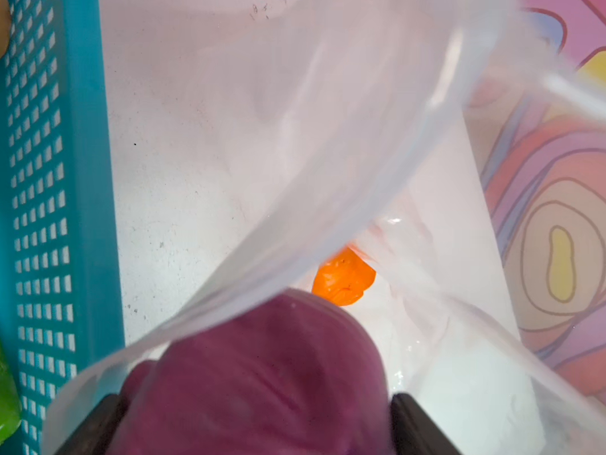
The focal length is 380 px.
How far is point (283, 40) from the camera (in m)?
0.358
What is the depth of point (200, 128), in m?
0.295
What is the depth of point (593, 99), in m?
0.452
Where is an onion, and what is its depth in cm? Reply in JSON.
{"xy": [238, 415], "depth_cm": 7.3}
